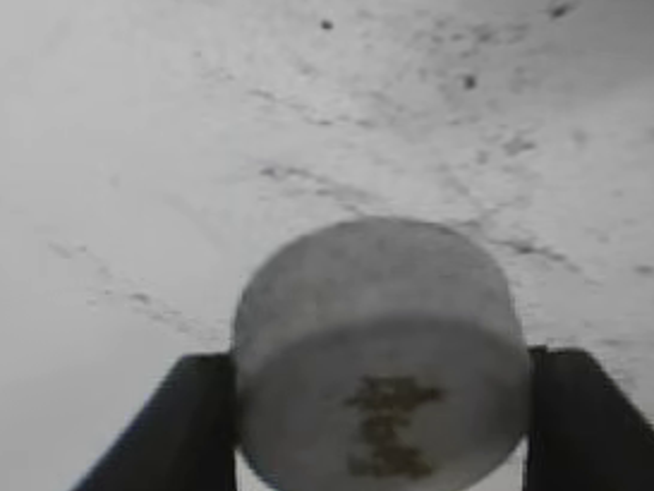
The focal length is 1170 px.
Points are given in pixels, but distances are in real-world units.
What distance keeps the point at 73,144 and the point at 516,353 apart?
0.302 feet

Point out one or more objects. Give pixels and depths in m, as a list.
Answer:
- cap [382, 367]: 0.114 m

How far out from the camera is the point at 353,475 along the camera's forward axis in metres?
0.118

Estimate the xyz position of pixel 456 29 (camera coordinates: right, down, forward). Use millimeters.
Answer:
(18, -29, 159)

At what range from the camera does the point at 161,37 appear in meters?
0.168

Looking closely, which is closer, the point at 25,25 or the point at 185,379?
the point at 185,379

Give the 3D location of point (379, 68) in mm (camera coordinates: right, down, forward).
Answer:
(7, -25, 164)

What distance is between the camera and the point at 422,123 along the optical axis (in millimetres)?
168

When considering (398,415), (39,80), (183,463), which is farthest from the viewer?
(39,80)

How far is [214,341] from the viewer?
0.201 metres

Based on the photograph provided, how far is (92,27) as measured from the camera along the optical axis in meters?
0.169

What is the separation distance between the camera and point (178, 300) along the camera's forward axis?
0.197m

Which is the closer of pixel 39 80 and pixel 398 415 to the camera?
pixel 398 415

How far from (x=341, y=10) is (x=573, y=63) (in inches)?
1.29

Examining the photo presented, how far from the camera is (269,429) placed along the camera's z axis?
0.384 feet

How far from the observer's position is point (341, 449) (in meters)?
0.117

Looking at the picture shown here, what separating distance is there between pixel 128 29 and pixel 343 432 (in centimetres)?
7.8

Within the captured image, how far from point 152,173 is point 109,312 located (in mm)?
31
